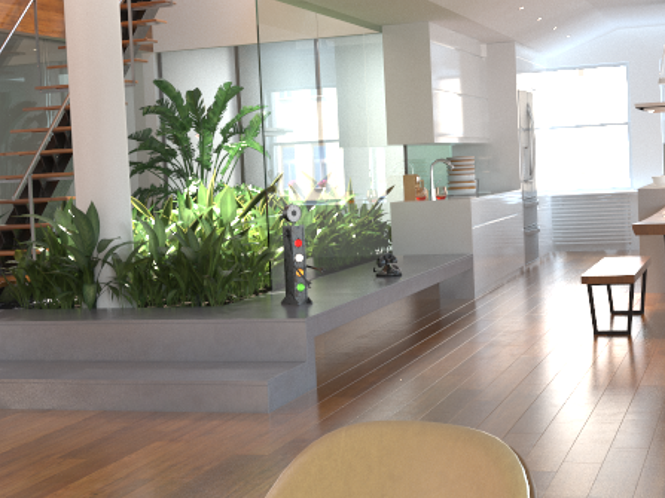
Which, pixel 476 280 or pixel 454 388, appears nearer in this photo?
pixel 454 388

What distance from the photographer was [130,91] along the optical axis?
11891 millimetres

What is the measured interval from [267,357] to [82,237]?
155cm

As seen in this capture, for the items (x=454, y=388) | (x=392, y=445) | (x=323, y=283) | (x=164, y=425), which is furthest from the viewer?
(x=323, y=283)

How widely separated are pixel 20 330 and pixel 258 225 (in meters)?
2.08

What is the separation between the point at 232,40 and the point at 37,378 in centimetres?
597

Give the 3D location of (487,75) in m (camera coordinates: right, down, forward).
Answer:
(1.52, -1.72, 13.13)

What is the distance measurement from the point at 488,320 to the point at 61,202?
3103 mm

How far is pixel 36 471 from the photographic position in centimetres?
508

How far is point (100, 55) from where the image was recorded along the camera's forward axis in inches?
300

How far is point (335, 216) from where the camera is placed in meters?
9.53

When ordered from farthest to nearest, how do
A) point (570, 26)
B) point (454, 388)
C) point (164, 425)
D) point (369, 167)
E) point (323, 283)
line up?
point (570, 26) > point (369, 167) > point (323, 283) > point (454, 388) > point (164, 425)

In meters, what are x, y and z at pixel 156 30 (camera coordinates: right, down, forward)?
(-1.62, -2.02, 12.09)

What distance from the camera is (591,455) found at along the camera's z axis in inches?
196

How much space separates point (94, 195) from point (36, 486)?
3.09 m

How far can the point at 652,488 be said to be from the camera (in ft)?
14.7

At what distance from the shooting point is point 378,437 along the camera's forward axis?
1999 millimetres

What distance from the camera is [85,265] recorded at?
298 inches

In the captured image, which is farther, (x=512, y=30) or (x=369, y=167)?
(x=512, y=30)

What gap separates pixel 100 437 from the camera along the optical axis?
5.71 metres

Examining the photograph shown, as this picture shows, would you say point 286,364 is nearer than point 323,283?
Yes

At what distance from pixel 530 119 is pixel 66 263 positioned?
6.91 meters

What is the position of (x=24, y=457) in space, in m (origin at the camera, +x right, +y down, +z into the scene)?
(-1.27, 0.86, 5.37)
